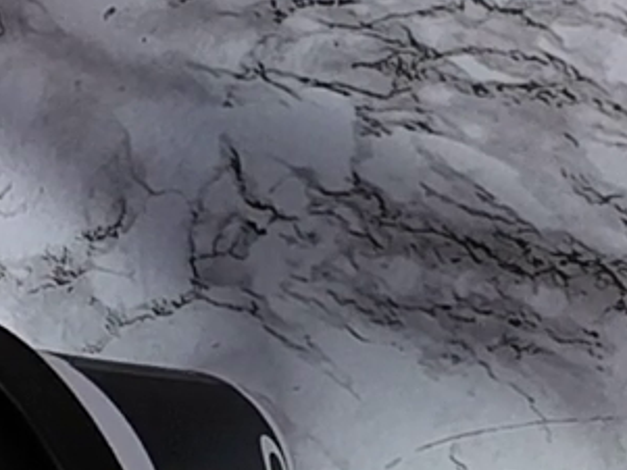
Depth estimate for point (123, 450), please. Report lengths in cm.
Approx. 10.7 centimetres
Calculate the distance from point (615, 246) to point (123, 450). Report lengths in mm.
Approx. 139 millimetres
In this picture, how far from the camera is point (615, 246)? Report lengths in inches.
Approx. 7.2 inches
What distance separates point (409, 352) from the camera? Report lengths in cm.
Approx. 19.6 centimetres
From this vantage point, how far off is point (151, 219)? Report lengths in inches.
Approx. 8.9 inches
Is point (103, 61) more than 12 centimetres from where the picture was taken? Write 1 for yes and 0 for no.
1
